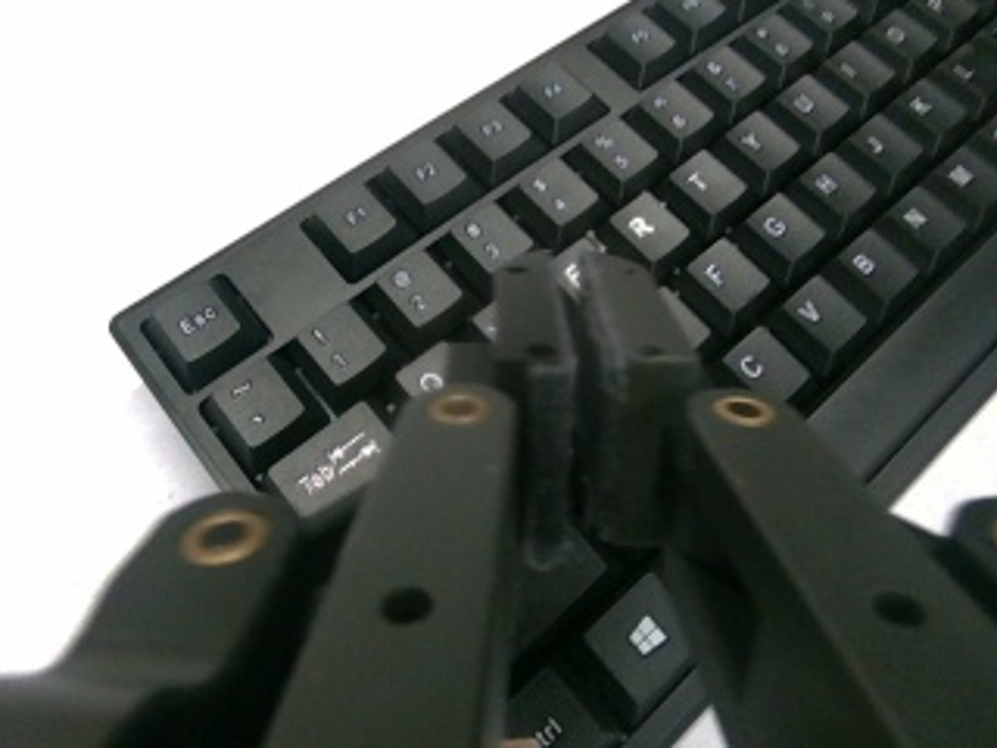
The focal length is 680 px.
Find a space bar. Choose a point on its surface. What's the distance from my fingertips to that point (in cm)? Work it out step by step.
Where the fingertips would meet: at (547, 344), depth: about 10.8 cm
Space bar: at (908, 375), depth: about 13.7 cm
Ahead = object depth - fingertip depth = 13.7 - 10.8 = 2.9 cm
Right of the fingertips: about 7.5 cm
Down from the fingertips: about 0.5 cm
Straight-line distance = sqrt(ahead^2 + right^2 + down^2) = sqrt(2.9^2 + 7.5^2 + 0.5^2) = 8.1 cm
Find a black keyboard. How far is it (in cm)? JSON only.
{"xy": [873, 169], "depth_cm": 15.7}
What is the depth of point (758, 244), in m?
0.15
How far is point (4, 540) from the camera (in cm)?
13.2
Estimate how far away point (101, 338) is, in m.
0.15
